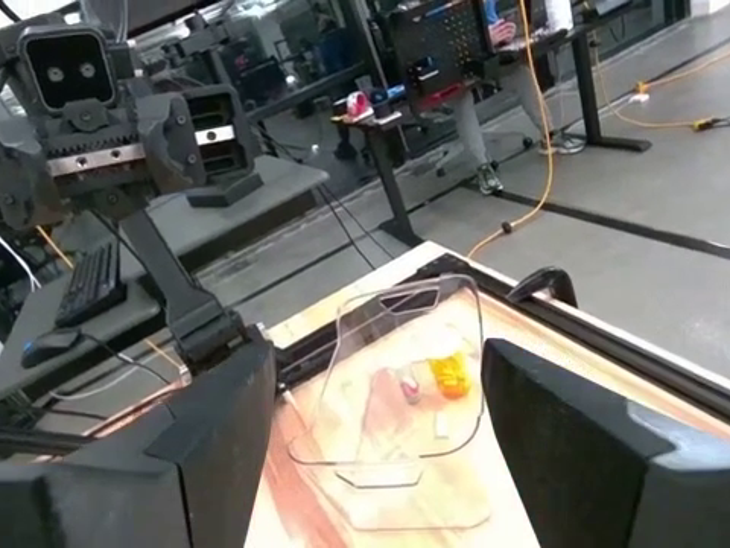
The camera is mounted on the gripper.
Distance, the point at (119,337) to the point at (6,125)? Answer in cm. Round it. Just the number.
72
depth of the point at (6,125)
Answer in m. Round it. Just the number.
0.27
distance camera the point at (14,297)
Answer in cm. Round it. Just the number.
321
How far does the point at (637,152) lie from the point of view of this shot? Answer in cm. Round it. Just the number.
286
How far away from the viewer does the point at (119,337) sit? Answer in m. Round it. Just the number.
0.91
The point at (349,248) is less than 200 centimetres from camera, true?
No
